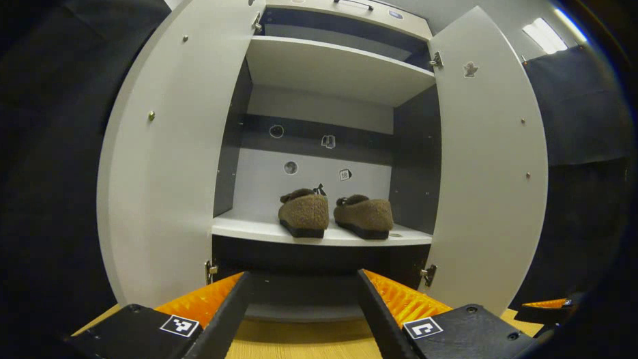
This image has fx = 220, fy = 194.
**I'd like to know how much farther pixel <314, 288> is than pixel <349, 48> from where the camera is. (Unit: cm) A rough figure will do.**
Roughly 14 centimetres farther from the camera.

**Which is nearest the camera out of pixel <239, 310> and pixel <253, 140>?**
That's pixel <239, 310>.

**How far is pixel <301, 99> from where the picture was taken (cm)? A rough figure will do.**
61 centimetres or so.

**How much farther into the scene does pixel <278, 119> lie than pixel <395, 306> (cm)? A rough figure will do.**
Approximately 51 centimetres.

